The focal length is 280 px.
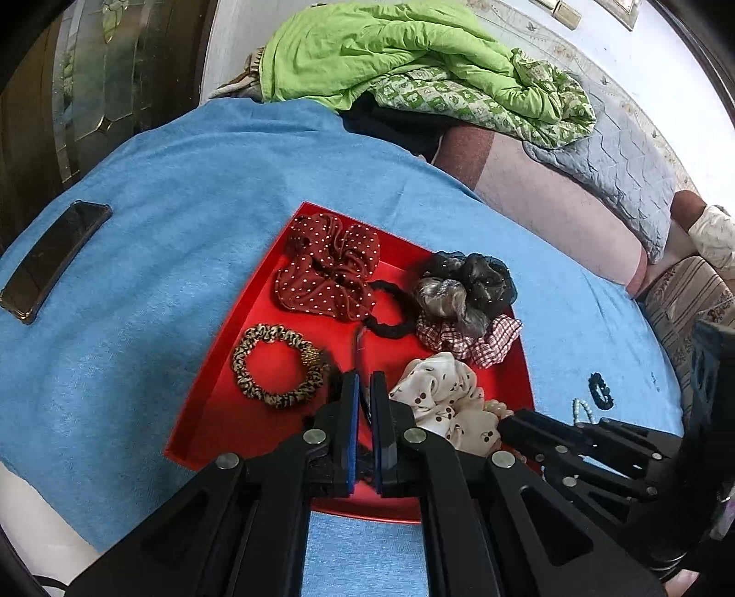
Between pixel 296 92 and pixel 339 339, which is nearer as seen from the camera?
pixel 339 339

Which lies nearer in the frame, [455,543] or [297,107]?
[455,543]

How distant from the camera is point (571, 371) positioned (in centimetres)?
29.2

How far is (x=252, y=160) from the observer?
13.16 inches

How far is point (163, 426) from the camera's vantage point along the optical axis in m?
0.125

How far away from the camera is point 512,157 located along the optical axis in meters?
0.520

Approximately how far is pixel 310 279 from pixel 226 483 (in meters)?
0.161

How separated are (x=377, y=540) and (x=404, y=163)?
0.575m

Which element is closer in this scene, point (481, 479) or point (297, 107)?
point (481, 479)

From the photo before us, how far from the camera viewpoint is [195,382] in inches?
4.73

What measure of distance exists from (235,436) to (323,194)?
0.292 meters

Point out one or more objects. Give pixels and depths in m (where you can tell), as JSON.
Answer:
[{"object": "green quilt", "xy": [391, 51]}, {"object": "dark phone", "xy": [53, 260]}, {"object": "red tray", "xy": [257, 299], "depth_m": 0.201}, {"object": "grey padded cover", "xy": [634, 175]}]

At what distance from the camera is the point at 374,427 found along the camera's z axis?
85 mm

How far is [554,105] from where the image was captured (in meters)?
0.408

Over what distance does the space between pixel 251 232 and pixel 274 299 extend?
0.088m

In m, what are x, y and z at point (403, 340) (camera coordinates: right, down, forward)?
(0.031, 0.028, 0.229)

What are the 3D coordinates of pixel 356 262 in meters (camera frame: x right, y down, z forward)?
(-0.007, -0.036, 0.226)

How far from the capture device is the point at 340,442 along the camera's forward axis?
0.255 feet
